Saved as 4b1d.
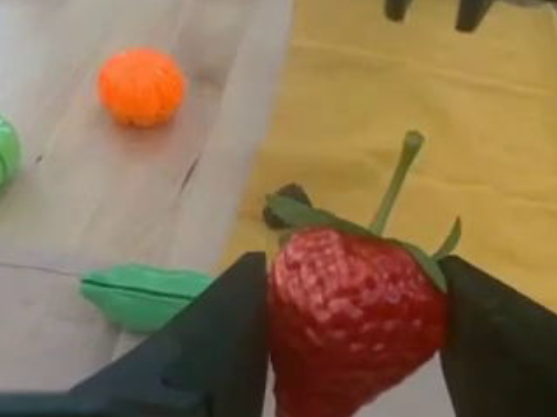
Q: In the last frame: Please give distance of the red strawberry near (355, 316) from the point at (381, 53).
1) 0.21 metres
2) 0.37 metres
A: 2) 0.37 metres
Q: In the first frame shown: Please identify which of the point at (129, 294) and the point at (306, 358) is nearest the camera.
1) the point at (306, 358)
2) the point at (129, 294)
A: 1) the point at (306, 358)
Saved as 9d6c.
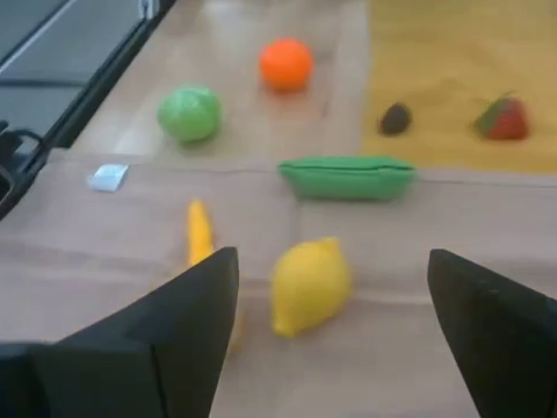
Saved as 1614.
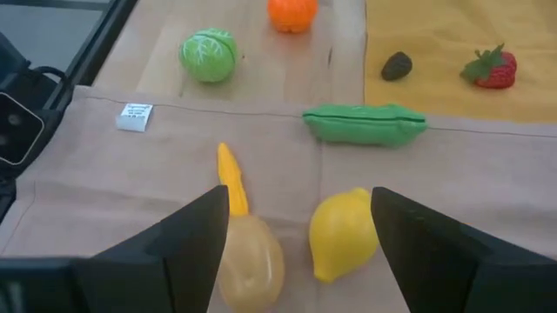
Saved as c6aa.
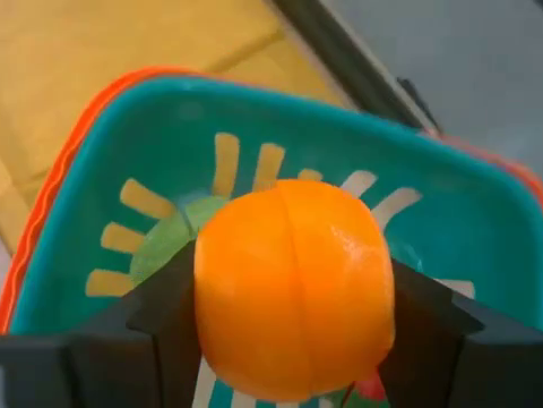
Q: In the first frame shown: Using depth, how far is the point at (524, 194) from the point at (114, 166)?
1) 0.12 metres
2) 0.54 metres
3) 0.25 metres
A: 3) 0.25 metres
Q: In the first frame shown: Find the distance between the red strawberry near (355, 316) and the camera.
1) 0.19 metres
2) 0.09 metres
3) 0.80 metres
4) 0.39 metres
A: 2) 0.09 metres
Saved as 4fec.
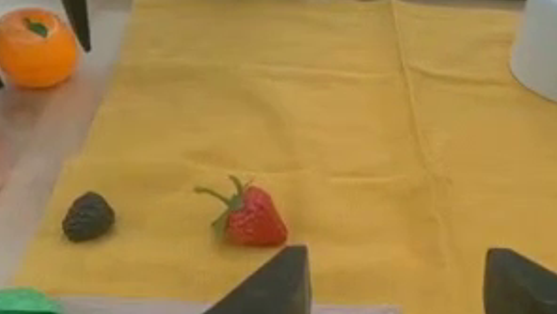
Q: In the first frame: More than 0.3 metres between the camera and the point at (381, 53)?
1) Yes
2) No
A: 1) Yes
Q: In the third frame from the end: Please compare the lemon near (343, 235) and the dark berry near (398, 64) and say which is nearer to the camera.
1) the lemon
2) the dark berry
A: 1) the lemon
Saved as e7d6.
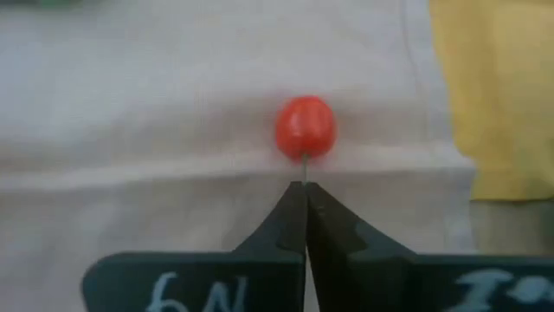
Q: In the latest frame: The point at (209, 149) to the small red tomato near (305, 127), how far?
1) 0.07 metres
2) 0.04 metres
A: 2) 0.04 metres
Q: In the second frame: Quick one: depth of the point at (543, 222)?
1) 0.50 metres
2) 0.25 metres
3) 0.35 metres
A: 2) 0.25 metres
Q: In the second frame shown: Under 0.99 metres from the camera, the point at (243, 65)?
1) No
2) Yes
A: 2) Yes
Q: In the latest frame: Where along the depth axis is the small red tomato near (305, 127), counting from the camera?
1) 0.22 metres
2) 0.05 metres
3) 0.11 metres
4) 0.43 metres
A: 3) 0.11 metres
